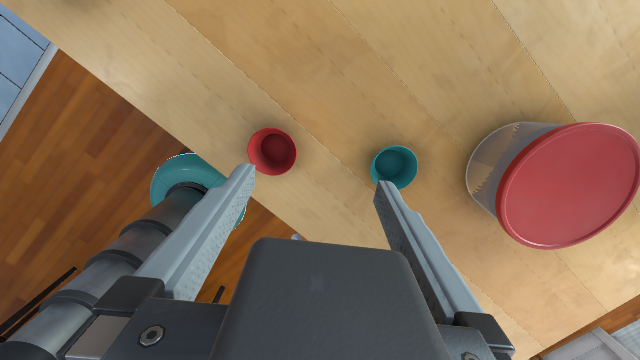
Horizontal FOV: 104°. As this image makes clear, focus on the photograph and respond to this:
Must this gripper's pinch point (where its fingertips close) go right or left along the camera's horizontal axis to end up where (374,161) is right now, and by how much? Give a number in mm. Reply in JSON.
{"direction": "right", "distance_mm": 79}

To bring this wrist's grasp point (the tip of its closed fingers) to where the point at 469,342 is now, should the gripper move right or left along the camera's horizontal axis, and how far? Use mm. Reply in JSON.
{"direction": "right", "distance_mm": 37}

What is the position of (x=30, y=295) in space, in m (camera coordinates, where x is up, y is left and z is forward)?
(-0.723, 1.813, 1.570)

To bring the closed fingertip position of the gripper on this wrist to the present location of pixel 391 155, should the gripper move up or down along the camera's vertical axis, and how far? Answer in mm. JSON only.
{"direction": "up", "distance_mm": 37}

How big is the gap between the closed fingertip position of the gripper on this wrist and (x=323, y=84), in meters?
0.199

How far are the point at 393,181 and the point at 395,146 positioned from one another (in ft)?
0.186

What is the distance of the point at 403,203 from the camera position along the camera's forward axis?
14.0cm

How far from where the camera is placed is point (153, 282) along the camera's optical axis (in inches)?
2.76

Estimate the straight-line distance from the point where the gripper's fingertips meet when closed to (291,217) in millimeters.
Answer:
232

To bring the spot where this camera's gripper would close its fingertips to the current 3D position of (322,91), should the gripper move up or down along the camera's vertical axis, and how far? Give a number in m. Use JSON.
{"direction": "up", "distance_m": 0.118}

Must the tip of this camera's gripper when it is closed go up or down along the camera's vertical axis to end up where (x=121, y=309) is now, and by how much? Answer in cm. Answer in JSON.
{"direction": "down", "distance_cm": 3.0}

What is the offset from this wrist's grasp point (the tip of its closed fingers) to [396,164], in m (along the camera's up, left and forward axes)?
(0.025, -0.113, 0.192)

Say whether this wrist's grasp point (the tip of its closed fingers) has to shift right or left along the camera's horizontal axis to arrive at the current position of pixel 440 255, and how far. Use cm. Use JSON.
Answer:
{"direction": "right", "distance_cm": 5.2}

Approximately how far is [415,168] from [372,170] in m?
0.057

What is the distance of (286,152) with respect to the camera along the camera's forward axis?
35.2cm

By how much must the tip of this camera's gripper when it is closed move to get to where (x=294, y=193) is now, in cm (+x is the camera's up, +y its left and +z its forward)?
(-1.8, 3.6, 20.7)

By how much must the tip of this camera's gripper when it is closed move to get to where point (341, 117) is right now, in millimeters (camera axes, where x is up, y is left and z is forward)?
(87, -32, 170)

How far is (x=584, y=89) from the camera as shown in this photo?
330mm

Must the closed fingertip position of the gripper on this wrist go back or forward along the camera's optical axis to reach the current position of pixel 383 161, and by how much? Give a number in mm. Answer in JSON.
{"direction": "forward", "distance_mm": 190}

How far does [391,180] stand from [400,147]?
54mm
